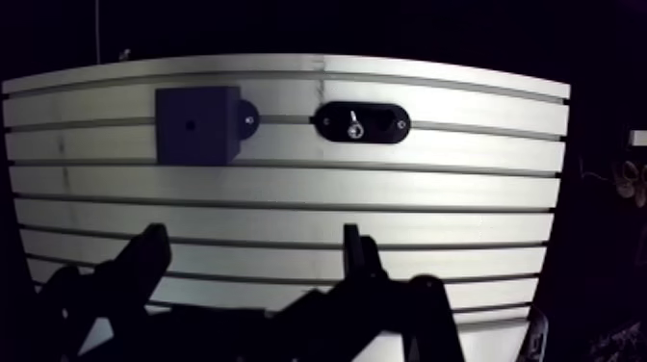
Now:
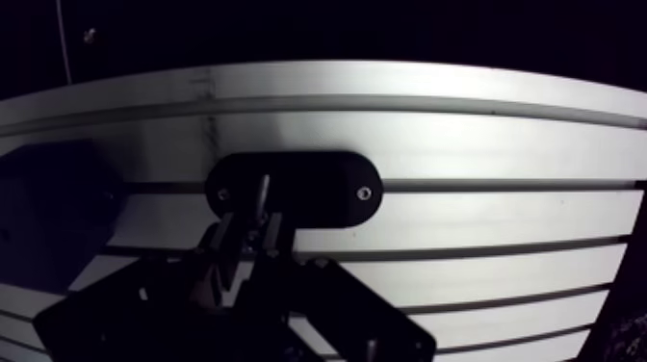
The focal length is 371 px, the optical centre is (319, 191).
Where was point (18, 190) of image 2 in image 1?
[217, 95]
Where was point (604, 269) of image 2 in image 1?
[546, 195]
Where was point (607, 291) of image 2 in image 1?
[552, 214]
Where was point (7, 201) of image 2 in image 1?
[203, 102]
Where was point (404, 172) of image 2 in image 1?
[420, 117]
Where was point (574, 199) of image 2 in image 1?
[517, 142]
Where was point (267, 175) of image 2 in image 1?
[352, 111]
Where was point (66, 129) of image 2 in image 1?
[222, 80]
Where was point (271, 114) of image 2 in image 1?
[354, 82]
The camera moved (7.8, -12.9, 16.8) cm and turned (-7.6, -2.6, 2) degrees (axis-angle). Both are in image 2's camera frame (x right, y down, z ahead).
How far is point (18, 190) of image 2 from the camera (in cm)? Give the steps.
Match in image 1: (217, 95)
Lens distortion: too large to triangulate
Depth ≈ 15.0 cm
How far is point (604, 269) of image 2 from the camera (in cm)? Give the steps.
Match in image 1: (546, 195)
Lens distortion: too large to triangulate
Depth ≈ 24.5 cm
